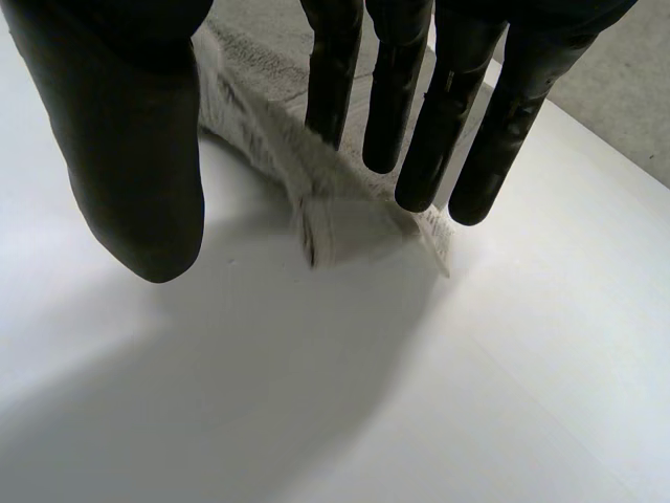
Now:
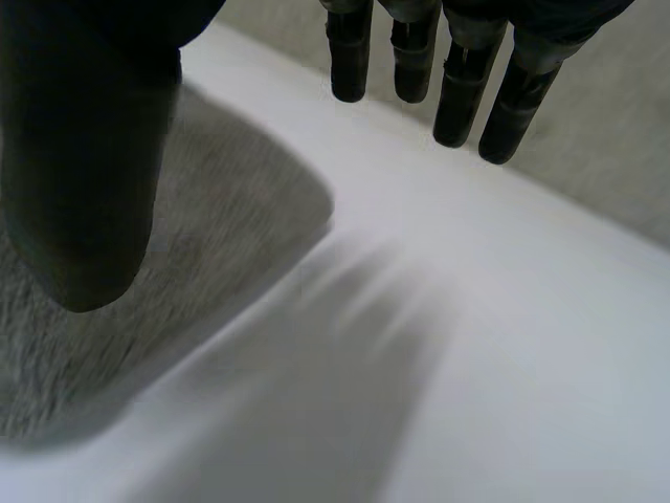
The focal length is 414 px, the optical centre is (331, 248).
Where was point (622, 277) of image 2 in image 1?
[604, 193]
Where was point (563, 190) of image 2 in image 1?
[576, 111]
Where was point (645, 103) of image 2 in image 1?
out of view
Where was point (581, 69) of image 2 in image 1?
out of view
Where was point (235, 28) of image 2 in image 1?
out of view
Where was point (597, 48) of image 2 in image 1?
out of view
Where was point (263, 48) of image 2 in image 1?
out of view
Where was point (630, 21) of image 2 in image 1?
out of view
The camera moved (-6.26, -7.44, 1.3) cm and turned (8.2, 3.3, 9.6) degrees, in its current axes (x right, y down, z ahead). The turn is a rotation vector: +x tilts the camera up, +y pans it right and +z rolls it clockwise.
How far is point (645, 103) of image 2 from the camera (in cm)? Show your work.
In image 1: out of view, so can't triangulate
Depth ≈ 53.3 cm
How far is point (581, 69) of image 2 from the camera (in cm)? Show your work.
In image 1: out of view, so can't triangulate
Depth ≈ 55.6 cm
